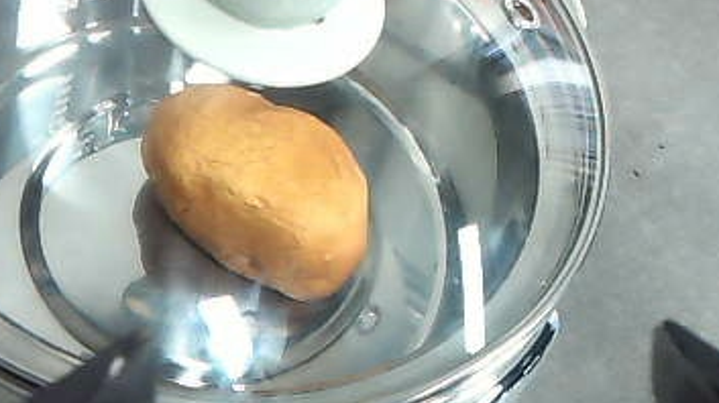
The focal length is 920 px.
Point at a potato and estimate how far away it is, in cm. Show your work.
Position in the image: (253, 176)
Edges: (145, 137), (366, 234)
Size in the image = √((366 - 145)² + (234 - 137)²) = 241 px
True size ≈ 8.8 cm
Depth = focal length · true size / size in the image = 920 · 8.8 / 241 = 33.6 cm
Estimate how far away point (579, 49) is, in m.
0.333
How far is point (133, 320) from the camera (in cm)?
33.5
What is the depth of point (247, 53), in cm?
25.1
